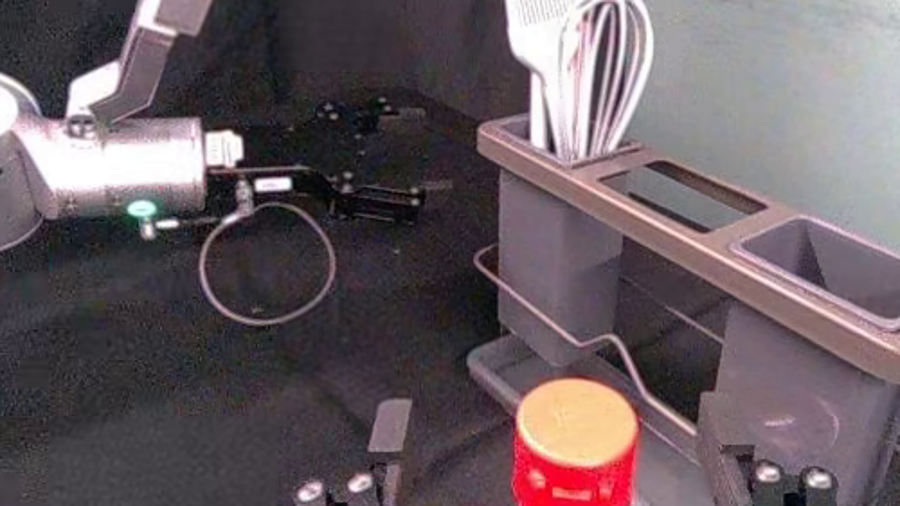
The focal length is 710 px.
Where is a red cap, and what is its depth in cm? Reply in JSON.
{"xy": [575, 443], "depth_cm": 15.9}
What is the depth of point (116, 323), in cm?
46.8
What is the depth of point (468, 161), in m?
0.72
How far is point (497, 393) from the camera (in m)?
0.41
